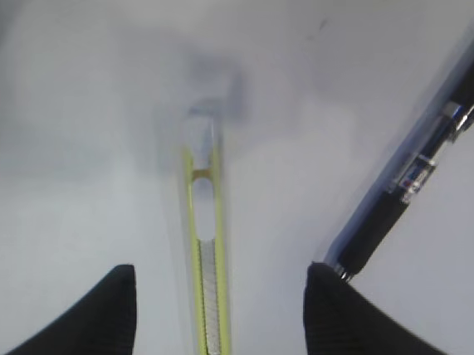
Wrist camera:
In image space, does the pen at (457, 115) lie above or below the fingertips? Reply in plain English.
In the photo, the pen at (457, 115) is above the fingertips.

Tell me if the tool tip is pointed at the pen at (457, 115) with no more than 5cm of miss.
No.

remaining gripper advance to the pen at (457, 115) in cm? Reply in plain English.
Approximately 6.5cm.

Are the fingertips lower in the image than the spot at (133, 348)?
No.

